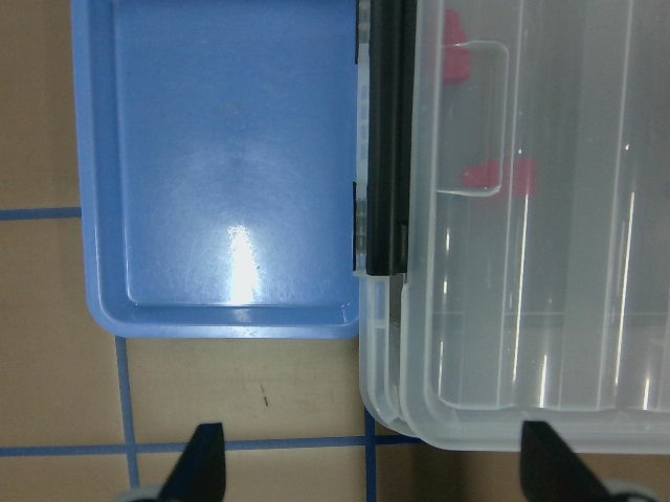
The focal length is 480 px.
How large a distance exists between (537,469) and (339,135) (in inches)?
13.90

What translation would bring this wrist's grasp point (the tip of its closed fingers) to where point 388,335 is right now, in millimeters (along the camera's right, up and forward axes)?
(19, 6, 138)

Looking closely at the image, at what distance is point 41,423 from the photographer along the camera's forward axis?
1.562 ft

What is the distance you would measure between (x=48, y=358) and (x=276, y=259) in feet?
0.795

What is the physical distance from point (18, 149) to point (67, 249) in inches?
3.94

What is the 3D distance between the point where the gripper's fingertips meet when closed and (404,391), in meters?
0.152

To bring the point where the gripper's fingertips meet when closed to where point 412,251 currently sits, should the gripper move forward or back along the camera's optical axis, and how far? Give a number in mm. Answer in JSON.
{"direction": "forward", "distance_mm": 126}

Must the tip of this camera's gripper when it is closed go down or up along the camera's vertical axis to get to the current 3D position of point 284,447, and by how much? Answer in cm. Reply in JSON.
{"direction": "down", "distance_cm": 13.7}

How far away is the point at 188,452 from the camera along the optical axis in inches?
4.91

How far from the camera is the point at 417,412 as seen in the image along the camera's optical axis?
30.9 cm

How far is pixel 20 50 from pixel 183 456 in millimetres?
453

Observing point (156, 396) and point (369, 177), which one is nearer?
point (369, 177)

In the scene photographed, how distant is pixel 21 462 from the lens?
48.1cm

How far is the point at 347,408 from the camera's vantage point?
475 mm

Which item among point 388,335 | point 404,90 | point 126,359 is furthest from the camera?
point 126,359

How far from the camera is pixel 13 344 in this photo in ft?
1.524

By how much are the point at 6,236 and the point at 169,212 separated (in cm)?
15.4

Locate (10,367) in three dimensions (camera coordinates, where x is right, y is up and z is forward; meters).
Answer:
(-0.319, -0.114, 0.468)

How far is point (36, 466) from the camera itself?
1.582 feet

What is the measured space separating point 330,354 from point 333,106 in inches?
9.15

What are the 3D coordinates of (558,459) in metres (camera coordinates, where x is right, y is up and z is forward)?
(0.055, -0.053, 0.121)

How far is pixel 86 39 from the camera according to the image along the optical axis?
402mm

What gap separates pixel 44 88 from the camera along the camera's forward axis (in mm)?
432

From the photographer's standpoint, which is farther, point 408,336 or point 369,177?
point 408,336

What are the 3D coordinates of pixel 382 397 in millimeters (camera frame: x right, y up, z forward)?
(27, -93, 304)

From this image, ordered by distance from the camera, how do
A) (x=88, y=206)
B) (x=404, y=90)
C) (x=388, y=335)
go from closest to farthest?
(x=404, y=90), (x=388, y=335), (x=88, y=206)

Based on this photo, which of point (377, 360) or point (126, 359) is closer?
point (377, 360)
